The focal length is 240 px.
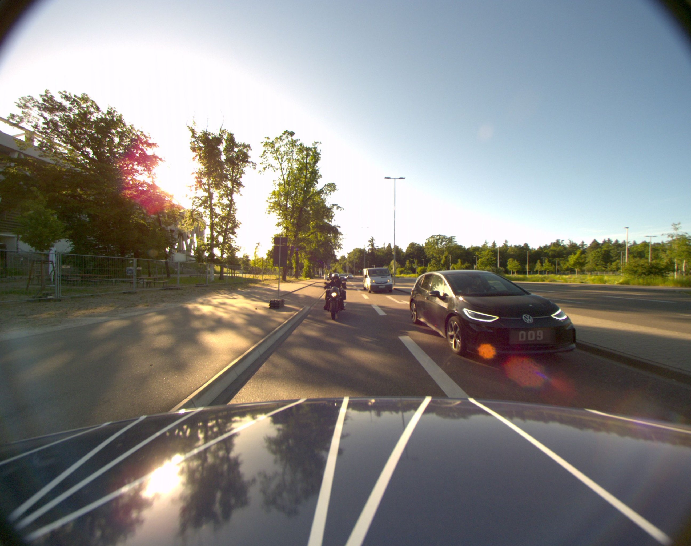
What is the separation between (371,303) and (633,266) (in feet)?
84.5

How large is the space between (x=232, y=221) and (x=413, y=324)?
2714 cm

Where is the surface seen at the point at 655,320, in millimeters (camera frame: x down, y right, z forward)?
(1378, 9436, 7418)

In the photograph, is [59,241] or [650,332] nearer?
[650,332]

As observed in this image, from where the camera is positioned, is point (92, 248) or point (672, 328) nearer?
point (672, 328)

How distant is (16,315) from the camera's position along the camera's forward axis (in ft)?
25.2

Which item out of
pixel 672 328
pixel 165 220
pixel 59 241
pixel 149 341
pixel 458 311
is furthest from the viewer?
pixel 165 220

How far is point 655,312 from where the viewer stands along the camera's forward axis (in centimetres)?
882

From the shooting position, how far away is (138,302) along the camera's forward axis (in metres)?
11.3

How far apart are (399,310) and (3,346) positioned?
10736 mm

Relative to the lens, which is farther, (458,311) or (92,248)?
(92,248)

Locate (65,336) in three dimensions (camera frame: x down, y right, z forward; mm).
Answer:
(1420, -6588, 5688)

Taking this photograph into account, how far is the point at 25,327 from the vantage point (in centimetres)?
625

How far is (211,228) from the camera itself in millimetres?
28422

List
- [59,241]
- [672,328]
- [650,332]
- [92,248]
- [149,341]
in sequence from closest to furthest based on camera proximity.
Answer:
[149,341] → [650,332] → [672,328] → [59,241] → [92,248]

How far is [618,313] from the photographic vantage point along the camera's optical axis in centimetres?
875

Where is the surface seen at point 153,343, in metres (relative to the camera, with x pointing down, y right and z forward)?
(1.48, -4.22, 5.30)

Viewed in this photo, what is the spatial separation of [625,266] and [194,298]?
116ft

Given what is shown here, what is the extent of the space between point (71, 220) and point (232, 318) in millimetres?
26413

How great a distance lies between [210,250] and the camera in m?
28.4

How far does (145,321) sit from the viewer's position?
755 centimetres

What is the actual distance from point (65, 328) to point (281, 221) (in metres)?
34.6

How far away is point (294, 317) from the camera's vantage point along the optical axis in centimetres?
864
